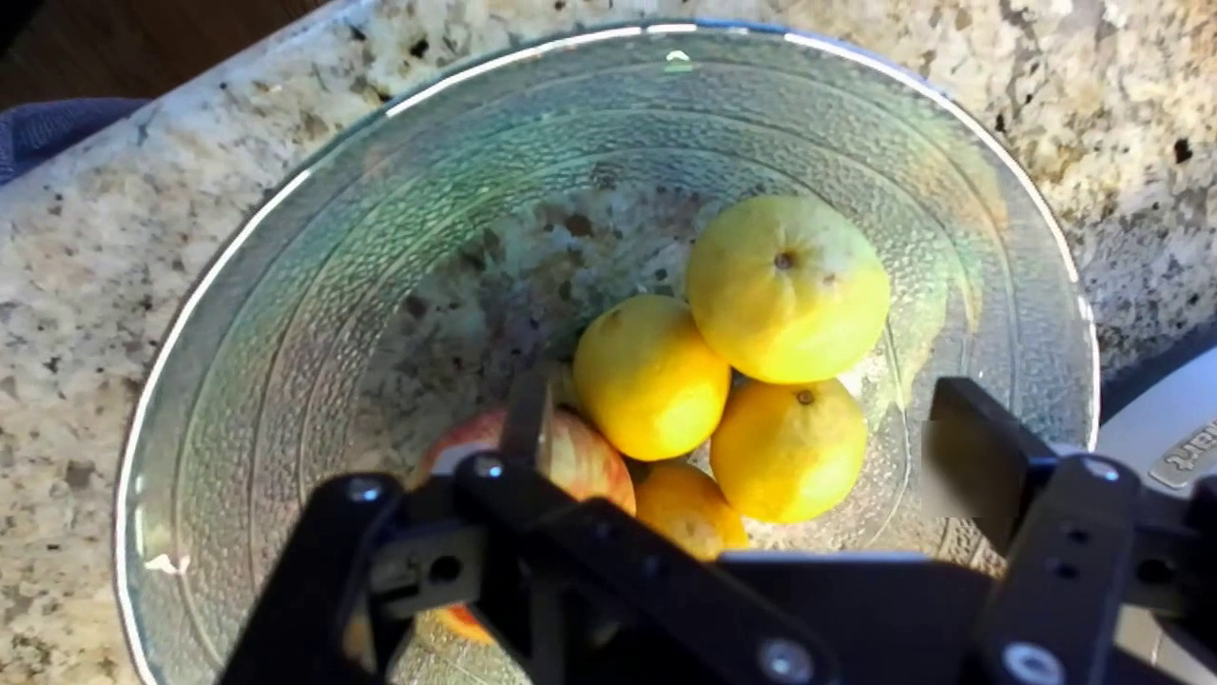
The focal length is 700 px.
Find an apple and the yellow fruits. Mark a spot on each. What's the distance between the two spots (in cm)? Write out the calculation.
Apple: pixel (589, 457), depth ≈ 23.5 cm
Yellow fruits: pixel (789, 451), depth ≈ 24.9 cm
Offset in the image plane ≈ 7.1 cm
Depth offset = 24.9 - 23.5 = 1.4 cm
Total distance = √(offset in the image plane² + depth offset²) = √(7.1² + 1.4²) = 7.2 cm
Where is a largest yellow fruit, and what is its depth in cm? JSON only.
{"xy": [788, 287], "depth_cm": 20.5}
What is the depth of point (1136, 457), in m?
0.315
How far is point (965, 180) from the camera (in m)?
0.206
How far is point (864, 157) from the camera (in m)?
0.216
